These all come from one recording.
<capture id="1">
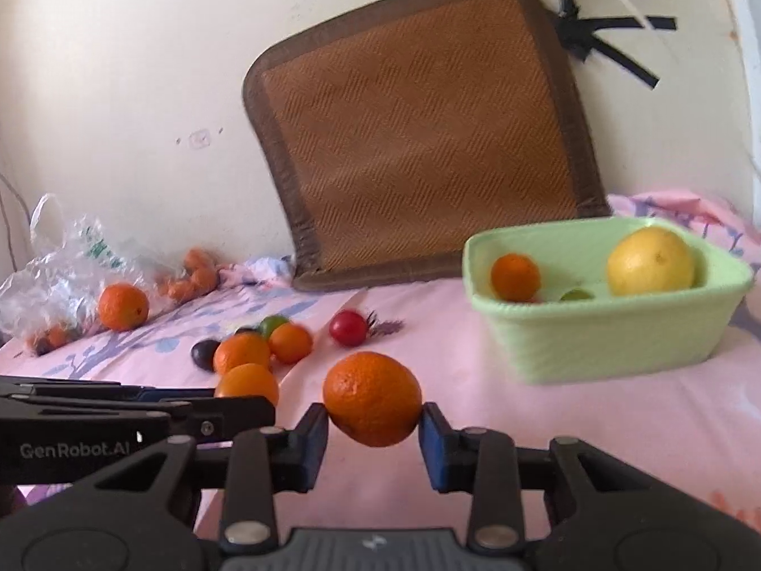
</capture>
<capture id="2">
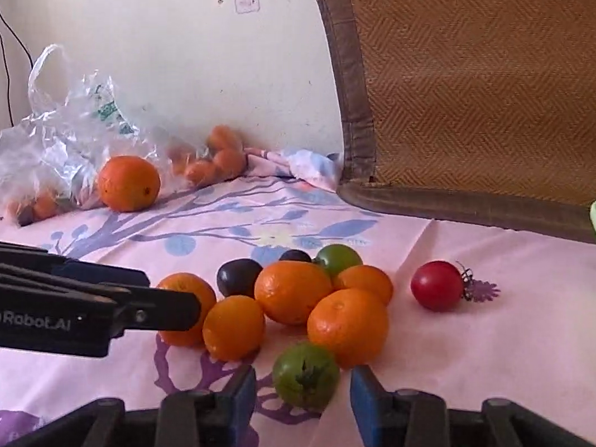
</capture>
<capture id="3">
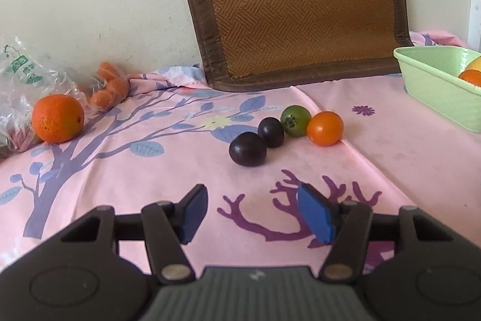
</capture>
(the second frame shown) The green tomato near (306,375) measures 1.1 in across.
